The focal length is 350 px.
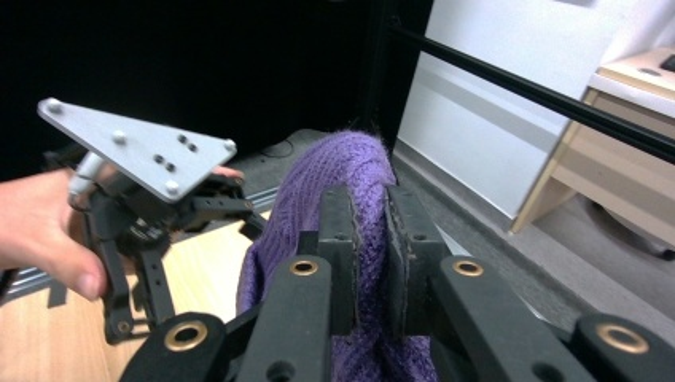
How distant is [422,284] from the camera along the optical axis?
7.8 centimetres

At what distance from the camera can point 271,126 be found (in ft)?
5.57

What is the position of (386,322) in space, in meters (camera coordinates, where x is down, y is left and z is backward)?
(0.035, -0.013, -0.092)

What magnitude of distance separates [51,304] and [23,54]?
36.47 inches

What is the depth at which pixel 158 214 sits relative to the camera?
213mm

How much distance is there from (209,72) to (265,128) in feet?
1.28

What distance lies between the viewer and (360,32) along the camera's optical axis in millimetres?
1668

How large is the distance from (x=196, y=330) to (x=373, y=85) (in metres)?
1.45

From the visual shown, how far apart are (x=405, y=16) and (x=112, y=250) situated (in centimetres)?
143.9

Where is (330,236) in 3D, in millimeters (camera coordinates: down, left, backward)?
(10, 1, -78)

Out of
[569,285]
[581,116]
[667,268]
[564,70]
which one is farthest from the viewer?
[667,268]

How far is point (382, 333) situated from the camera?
9.2 centimetres

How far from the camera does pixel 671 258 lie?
1.44 m

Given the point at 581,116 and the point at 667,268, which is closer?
the point at 581,116

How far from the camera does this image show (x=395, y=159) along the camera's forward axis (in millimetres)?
1882

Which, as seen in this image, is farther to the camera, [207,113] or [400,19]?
[207,113]

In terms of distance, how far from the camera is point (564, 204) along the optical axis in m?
1.68
